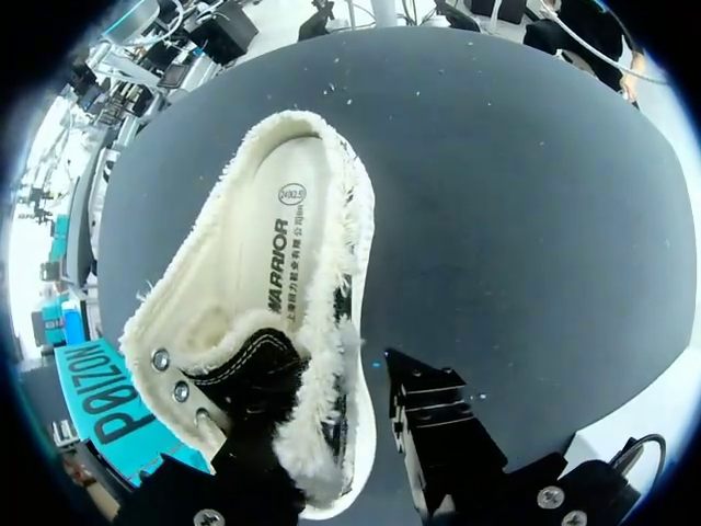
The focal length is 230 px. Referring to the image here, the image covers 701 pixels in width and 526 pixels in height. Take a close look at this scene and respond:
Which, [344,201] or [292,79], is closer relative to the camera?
[344,201]

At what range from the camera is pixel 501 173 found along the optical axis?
0.375 feet

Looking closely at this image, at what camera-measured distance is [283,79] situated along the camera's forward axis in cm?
14.3

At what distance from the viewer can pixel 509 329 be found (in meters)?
0.11

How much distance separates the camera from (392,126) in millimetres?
127

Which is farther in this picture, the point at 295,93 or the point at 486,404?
the point at 295,93

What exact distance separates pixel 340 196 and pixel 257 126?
0.220 ft

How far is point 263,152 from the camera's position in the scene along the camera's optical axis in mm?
101

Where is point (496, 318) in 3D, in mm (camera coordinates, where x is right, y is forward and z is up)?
(79, 116, -27)

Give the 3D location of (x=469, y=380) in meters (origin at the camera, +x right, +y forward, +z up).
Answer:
(0.066, 0.119, -0.067)

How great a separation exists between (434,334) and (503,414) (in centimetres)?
8.4

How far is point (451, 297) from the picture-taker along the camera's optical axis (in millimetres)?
122

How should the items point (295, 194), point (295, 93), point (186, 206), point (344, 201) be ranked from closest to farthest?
point (344, 201) → point (295, 194) → point (295, 93) → point (186, 206)

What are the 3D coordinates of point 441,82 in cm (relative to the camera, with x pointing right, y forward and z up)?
(5.9, 11.9, 13.8)

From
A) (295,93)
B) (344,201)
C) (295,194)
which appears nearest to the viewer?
(344,201)

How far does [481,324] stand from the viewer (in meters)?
0.12

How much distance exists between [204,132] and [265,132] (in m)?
0.15

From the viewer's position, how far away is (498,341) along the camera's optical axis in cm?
11.6

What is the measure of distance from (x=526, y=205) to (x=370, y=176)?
0.10 meters

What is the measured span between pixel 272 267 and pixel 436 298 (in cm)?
8.8

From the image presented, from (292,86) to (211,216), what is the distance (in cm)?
14.0

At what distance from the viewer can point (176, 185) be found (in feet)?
0.55

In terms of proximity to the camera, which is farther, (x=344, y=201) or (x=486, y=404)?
(x=486, y=404)
